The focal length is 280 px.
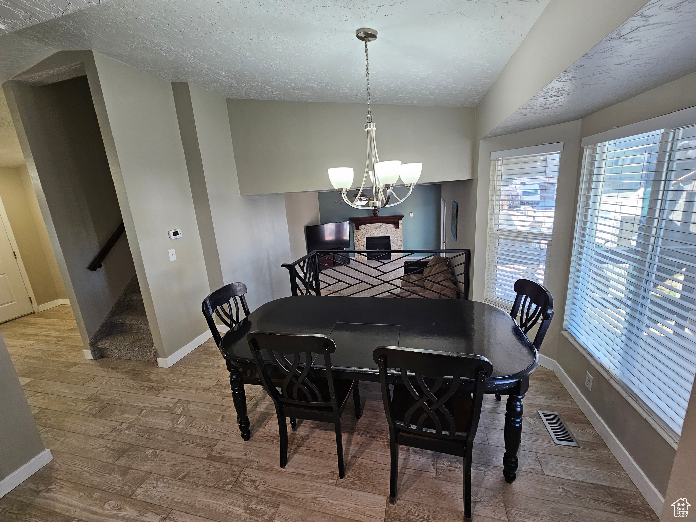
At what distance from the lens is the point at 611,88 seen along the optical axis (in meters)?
1.49

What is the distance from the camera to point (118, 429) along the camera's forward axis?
6.84 feet

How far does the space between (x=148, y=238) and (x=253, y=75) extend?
179cm

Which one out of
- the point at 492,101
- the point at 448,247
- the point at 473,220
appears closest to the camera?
the point at 492,101

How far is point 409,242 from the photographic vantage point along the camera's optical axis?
9.13 metres

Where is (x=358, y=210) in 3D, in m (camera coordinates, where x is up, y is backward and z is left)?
(1.72, -9.47, -0.36)

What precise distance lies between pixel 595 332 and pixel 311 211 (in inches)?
284

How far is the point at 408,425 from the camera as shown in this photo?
140 centimetres

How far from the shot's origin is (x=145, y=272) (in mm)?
2592

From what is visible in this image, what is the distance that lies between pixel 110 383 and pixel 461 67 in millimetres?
4163

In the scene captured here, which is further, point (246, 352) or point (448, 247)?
point (448, 247)

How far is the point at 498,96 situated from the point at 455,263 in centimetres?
259

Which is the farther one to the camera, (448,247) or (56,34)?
(448,247)

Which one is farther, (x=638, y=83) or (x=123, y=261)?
(x=123, y=261)

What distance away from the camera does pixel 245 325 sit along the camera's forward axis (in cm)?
201

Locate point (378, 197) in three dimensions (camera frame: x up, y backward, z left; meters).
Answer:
(0.49, -2.17, -0.23)

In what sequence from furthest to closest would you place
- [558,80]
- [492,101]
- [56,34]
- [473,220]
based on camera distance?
[473,220] → [492,101] → [56,34] → [558,80]

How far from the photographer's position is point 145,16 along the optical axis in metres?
1.68

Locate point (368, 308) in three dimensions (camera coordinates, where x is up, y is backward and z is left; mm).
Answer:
(-361, -2127, -154)

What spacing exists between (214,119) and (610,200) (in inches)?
145

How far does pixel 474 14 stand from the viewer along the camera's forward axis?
5.11 ft

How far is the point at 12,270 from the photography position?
441 cm

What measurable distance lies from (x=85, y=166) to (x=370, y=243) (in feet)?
23.9
